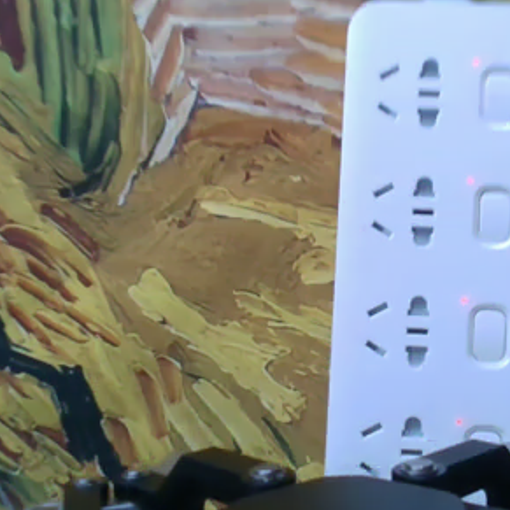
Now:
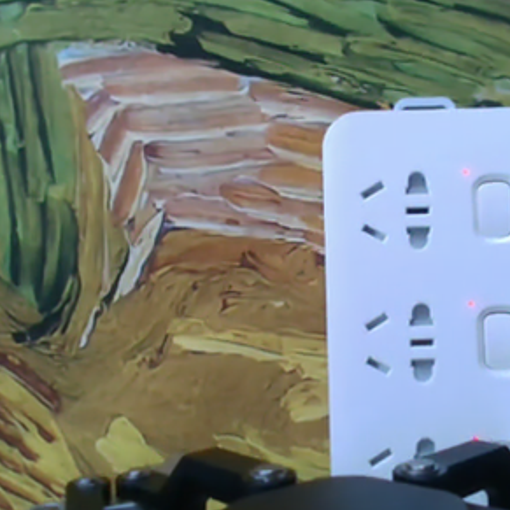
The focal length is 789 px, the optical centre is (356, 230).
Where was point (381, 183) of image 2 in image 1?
[397, 66]
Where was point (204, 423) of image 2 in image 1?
[224, 279]
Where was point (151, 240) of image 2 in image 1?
[185, 115]
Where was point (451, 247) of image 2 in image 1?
[457, 129]
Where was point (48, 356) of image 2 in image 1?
[89, 211]
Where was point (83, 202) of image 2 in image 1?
[126, 76]
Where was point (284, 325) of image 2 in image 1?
[300, 197]
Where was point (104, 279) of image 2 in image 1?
[142, 147]
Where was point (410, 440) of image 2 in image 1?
[407, 298]
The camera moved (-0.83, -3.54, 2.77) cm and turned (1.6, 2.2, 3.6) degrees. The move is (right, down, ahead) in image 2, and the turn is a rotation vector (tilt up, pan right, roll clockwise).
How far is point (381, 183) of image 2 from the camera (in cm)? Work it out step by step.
Match in image 1: (397, 66)
Lens distortion: small
With the camera's turn undone = (397, 66) rotated by (-1.6, -2.2, -3.6) degrees = (357, 88)
Shift in y = 88 - 183 = -95 px
Pixels from centre = 88 - 230 = -142 px
Depth = (focal length * move down - pixels from centre * move ahead) / shift = (789 * (-3.54) - (-142) * 2.77) / (-95) = (-2793.06 - (-393.34)) / (-95) = -2399.72 / (-95) = 25.3 cm
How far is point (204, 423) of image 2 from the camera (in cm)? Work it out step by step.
Match in image 1: (224, 279)
Lens distortion: small
With the camera's turn undone = (224, 279) rotated by (-1.6, -2.2, -3.6) degrees = (196, 311)
Shift in y = 311 - 423 = -112 px
Pixels from centre = 311 - 230 = 81 px
Depth = (focal length * move down - pixels from centre * move ahead) / shift = (789 * (-3.54) - 81 * 2.77) / (-112) = (-2793.06 - 224.37) / (-112) = -3017.43 / (-112) = 26.9 cm
